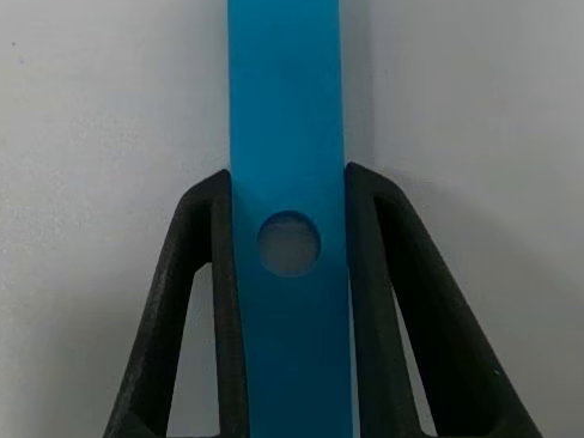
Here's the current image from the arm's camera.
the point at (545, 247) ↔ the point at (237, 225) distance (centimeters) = 5.0
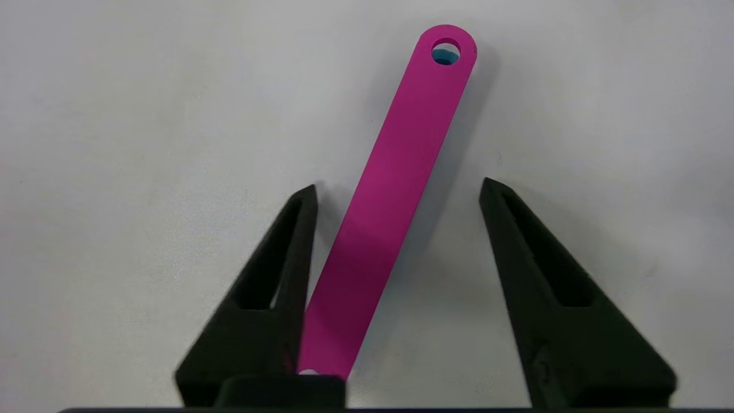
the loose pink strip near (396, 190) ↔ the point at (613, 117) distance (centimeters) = 8.3
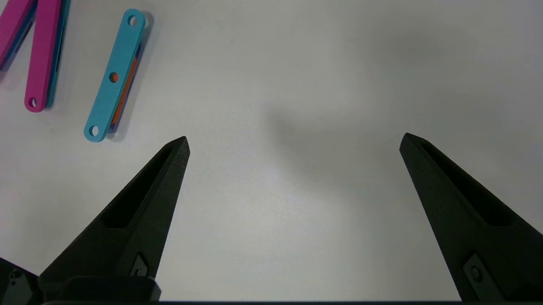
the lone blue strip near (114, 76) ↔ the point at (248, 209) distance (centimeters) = 16.5
